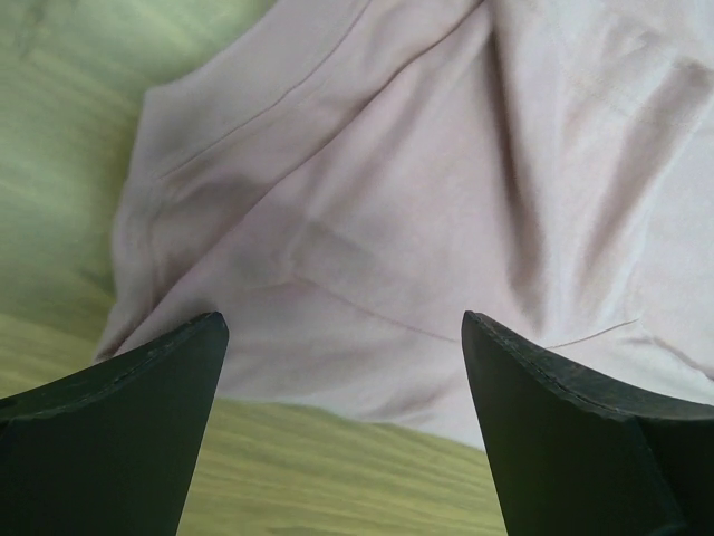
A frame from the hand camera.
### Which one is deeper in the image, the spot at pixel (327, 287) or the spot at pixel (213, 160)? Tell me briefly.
The farther one is the spot at pixel (327, 287).

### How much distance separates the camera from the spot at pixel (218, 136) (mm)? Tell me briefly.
The spot at pixel (218, 136) sits about 143 millimeters away.

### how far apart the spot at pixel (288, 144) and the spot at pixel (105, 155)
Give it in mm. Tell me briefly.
About 57 millimeters apart.

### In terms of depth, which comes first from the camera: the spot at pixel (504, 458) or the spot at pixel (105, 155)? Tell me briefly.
The spot at pixel (504, 458) is closer to the camera.

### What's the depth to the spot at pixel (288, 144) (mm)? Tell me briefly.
It's 151 millimeters away.

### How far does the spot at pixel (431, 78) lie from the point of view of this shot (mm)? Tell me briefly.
I'd say 160 millimeters.

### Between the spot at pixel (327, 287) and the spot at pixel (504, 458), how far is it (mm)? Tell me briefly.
Just about 93 millimeters.

